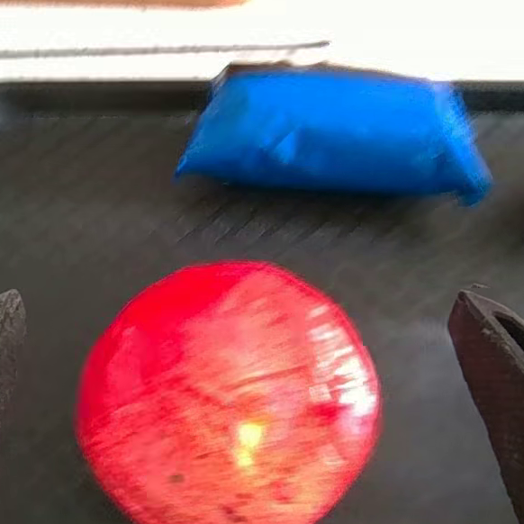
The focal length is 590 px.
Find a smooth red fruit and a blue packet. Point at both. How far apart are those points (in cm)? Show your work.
Smooth red fruit: pixel (231, 399), depth ~ 13.1 cm
Blue packet: pixel (339, 118), depth ~ 20.5 cm
Difference across the image ~ 9.9 cm
Depth difference = 20.5 - 13.1 = 7.4 cm
Total distance = sqrt(difference across the image**2 + depth difference**2) = sqrt(9.9**2 + 7.4**2) = 12.4 cm
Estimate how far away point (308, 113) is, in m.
0.206
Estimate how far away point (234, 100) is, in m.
0.212
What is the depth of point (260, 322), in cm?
13.9
